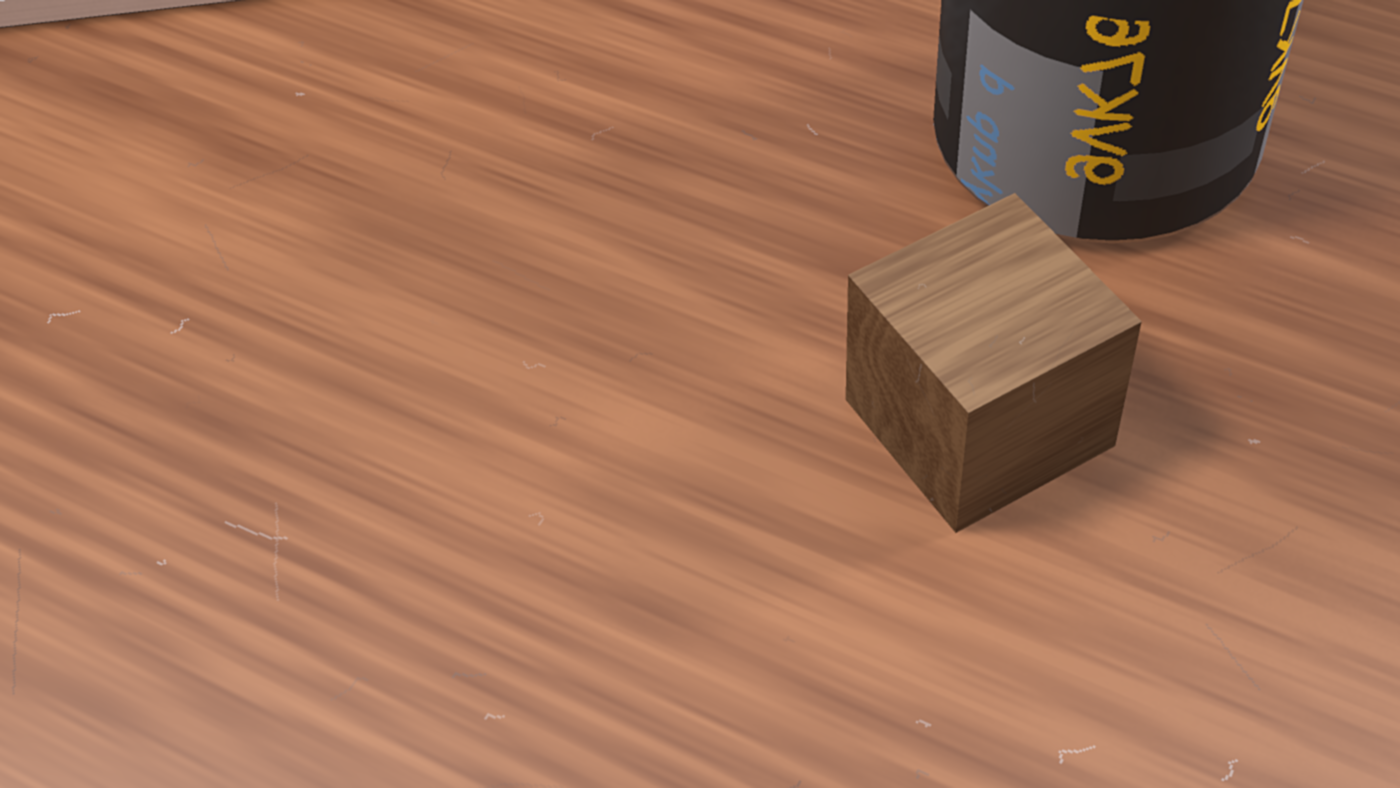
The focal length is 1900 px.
Side to side, the width of the block is about 5.7 cm.
The estimated depth of the block from the camera is 34.6 cm.
